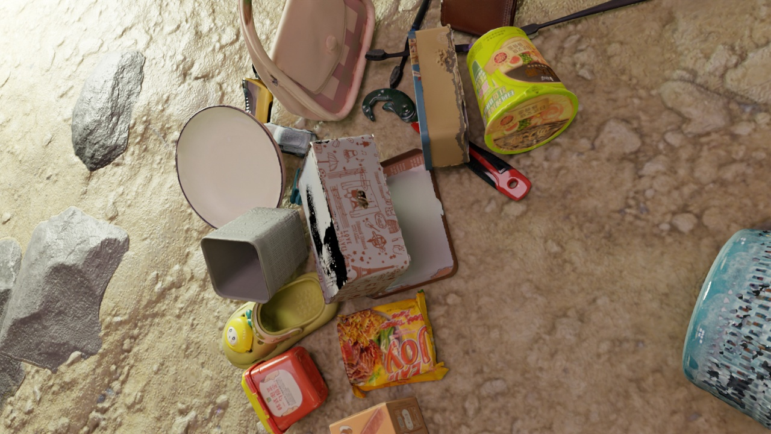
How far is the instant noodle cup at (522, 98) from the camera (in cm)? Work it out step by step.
Endpoints: (472, 44), (550, 141)
Physical size ≈ 14.9 cm
Size in pixels = √((550 - 472)² + (141 - 44)²) = 124 px
Focal length ≈ 550 px
Distance = focal length · physical size / size in pixels = 550 · 14.9 / 124 = 66.1 cm
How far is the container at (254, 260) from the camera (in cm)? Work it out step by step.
Endpoints: (202, 251), (309, 251)
Physical size ≈ 14.3 cm
Size in pixels = 309 - 202 = 107 px
Distance = focal length · physical size / size in pixels = 550 · 14.3 / 107 = 73.5 cm
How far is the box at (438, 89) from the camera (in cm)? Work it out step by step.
Endpoints: (430, 28), (449, 166)
Physical size ≈ 17.3 cm
Size in pixels = √((449 - 430)² + (166 - 28)²) = 139 px
Distance = focal length · physical size / size in pixels = 550 · 17.3 / 139 = 68.5 cm
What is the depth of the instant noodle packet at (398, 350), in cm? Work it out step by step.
Endpoints: (342, 359), (433, 332)
Physical size ≈ 11.7 cm
Size in pixels = √((433 - 342)² + (359 - 332)²) = 95 px
Distance = focal length · physical size / size in pixels = 550 · 11.7 / 95 = 67.7 cm
